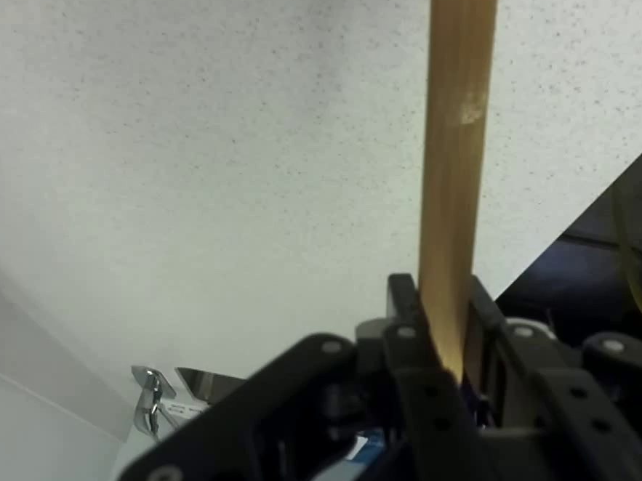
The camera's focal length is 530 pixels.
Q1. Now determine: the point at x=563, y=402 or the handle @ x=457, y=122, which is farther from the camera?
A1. handle @ x=457, y=122

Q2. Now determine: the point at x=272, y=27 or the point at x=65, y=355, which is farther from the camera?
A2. point at x=65, y=355

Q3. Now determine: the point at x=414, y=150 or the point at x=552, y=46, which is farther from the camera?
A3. point at x=414, y=150

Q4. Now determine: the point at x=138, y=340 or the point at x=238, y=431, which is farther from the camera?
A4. point at x=138, y=340

